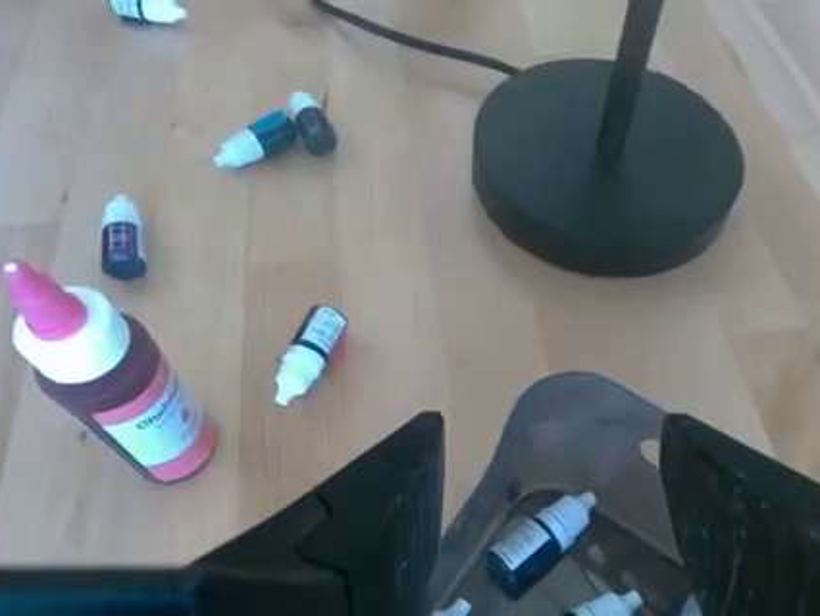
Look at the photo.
<question>How far forward, along the gripper's axis, is the red food coloring bottle near <108, 393> from the tips of the jaws, in cm? Just the number.</question>
<answer>8.0</answer>
<question>Estimate the left/right move needed to align the gripper with the red food coloring bottle near <108, 393>. Give it in cm.</question>
<answer>13.2 to the left</answer>
